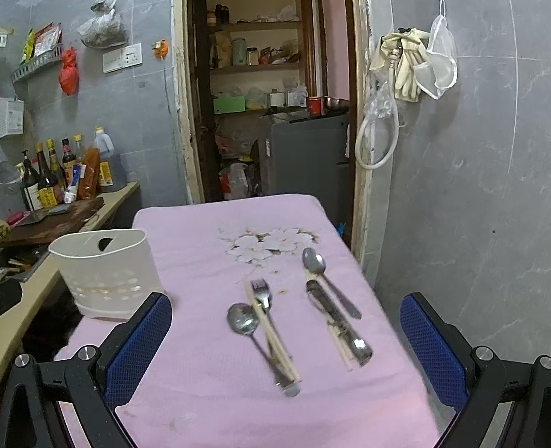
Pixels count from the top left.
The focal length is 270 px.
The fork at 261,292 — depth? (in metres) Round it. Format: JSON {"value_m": 0.39}
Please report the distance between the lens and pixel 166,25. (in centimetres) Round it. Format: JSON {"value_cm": 73}
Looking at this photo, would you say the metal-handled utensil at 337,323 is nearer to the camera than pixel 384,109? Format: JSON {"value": true}
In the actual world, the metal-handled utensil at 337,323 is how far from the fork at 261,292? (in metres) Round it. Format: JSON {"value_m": 0.12}
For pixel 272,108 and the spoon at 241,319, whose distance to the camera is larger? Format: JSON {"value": "pixel 272,108"}
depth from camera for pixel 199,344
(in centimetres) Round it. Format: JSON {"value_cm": 32}
